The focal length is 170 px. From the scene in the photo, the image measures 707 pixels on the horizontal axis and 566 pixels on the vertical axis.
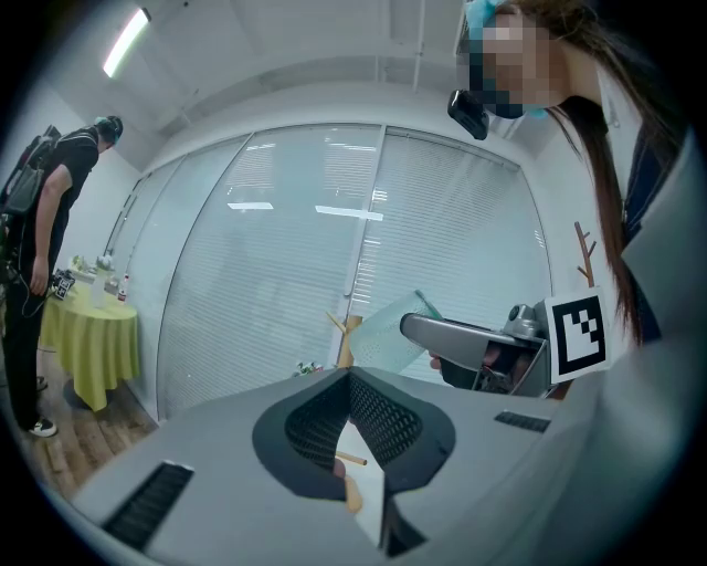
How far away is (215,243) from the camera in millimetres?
762

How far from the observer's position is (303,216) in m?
0.76

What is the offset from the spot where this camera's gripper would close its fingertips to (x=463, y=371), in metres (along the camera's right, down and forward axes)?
(0.112, 0.045, 0.041)

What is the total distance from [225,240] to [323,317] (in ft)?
2.26

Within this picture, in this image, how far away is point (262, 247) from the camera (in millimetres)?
732

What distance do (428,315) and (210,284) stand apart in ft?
3.22

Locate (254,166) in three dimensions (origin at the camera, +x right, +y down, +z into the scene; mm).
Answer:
(-666, -779, 895)

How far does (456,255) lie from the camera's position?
672 millimetres

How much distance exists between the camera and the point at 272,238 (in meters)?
0.74

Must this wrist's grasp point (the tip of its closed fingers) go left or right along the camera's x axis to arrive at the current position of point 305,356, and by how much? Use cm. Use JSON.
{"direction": "left", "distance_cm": 19.6}

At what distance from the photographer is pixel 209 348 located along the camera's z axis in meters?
0.63

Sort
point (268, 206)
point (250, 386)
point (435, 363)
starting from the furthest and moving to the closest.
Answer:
1. point (268, 206)
2. point (250, 386)
3. point (435, 363)

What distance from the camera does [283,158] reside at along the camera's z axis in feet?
2.91

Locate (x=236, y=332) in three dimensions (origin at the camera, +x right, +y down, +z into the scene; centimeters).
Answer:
(-52.2, 22.5, 64.3)

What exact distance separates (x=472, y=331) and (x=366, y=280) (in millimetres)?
566

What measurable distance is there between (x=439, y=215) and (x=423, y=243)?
7.47 inches

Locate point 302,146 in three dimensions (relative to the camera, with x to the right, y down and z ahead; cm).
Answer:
(-34.3, -90.2, 90.7)

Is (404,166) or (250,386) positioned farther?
(404,166)

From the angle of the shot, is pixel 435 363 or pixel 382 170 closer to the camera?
pixel 435 363

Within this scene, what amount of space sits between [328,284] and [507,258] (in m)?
0.88

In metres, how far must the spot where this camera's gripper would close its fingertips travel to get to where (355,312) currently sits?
0.54

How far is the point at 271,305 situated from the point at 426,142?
1.35 meters

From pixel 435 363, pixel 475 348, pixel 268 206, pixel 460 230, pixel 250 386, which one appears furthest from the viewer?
pixel 268 206

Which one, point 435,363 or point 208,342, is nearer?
point 435,363

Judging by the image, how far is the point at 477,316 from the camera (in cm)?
60.4

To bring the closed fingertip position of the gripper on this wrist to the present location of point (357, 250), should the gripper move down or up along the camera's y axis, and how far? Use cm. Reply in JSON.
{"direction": "up", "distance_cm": 18.5}

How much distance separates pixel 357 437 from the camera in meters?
0.39
